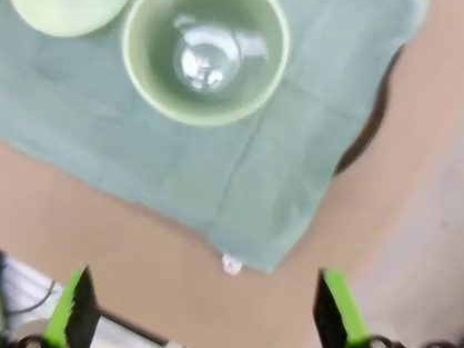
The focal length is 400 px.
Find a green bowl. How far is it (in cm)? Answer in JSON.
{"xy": [201, 66], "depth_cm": 33.3}
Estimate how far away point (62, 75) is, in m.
0.366
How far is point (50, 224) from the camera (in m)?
0.405
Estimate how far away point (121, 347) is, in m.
0.575
